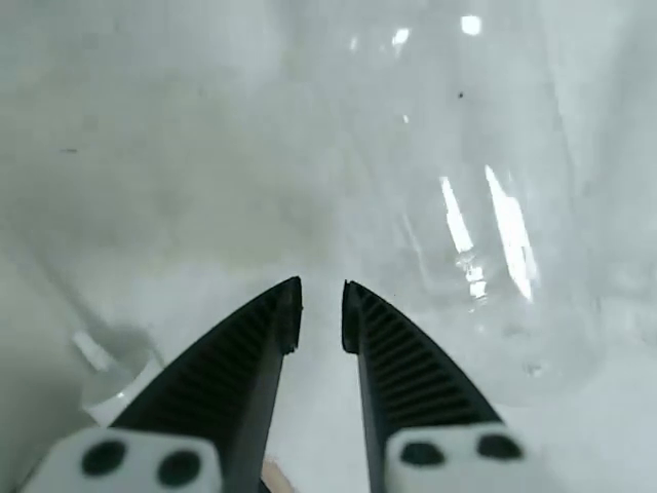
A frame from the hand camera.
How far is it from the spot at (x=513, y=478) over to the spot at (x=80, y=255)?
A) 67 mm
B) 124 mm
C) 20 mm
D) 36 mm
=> B) 124 mm
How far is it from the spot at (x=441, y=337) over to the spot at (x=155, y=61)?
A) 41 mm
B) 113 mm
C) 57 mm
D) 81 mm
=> B) 113 mm
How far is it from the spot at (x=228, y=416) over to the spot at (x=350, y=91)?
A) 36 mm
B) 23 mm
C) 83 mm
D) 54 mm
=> C) 83 mm
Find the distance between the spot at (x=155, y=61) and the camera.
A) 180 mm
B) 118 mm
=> B) 118 mm
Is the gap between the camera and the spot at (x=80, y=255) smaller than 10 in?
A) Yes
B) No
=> A) Yes
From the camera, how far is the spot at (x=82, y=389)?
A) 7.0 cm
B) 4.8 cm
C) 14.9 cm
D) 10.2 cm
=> C) 14.9 cm
